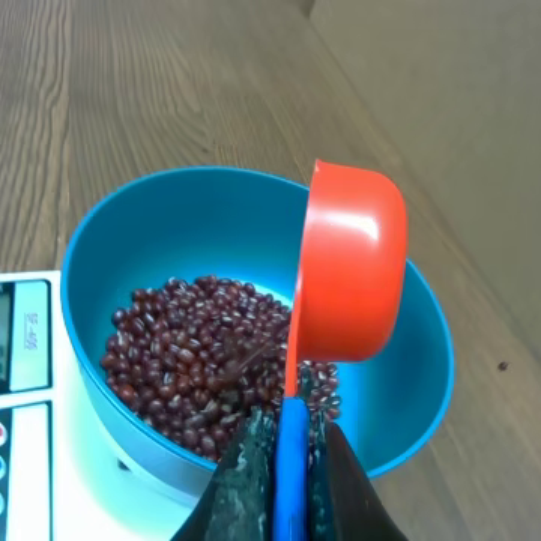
<question>Measure the gap from the fingertips to the blue bowl at (194, 223). (Unit: cm) Reply in plain English.</question>
<answer>The blue bowl at (194, 223) lies roughly 19.0 cm from the fingertips.</answer>
<question>Measure the gap from the fingertips to the scoop at (355, 227). (Unit: cm) Reply in plain English.</question>
<answer>The scoop at (355, 227) lies roughly 6.1 cm from the fingertips.</answer>
<question>Measure the gap from the fingertips to the scale at (0, 466). (Unit: cm) Reply in plain English.</question>
<answer>The scale at (0, 466) lies roughly 16.8 cm from the fingertips.</answer>
